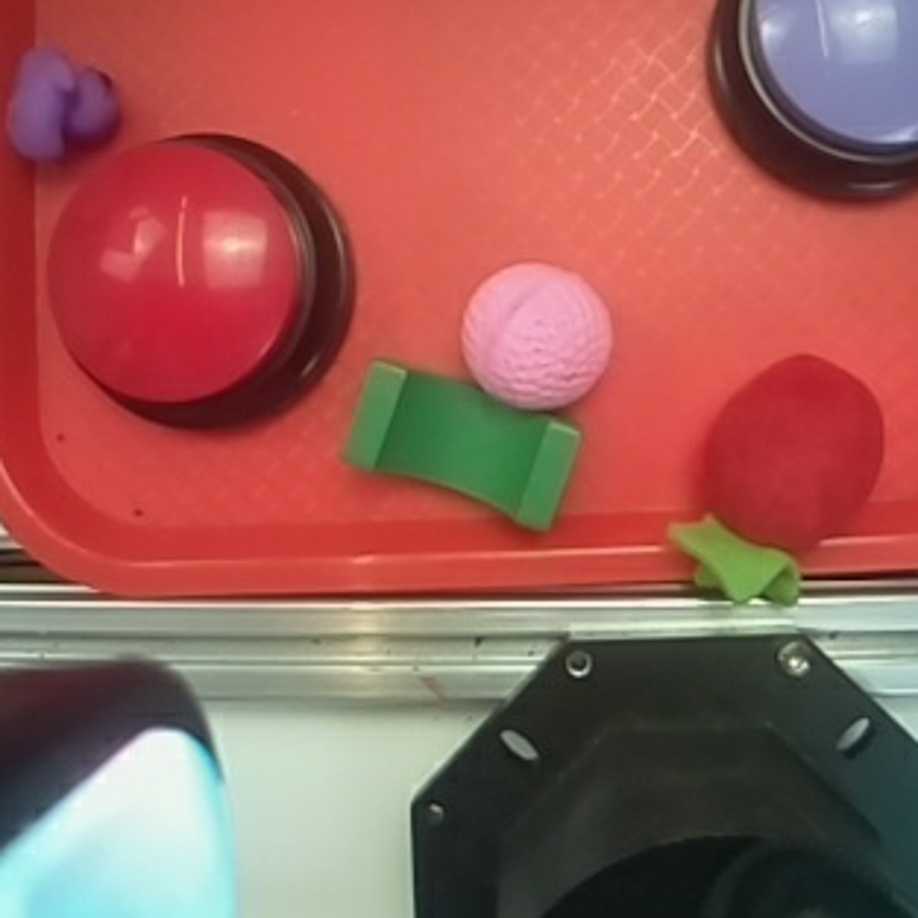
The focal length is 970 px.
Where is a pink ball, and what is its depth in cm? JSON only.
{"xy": [538, 329], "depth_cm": 26.1}
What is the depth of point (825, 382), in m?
0.26
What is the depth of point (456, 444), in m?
0.28
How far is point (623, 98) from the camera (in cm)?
29.6
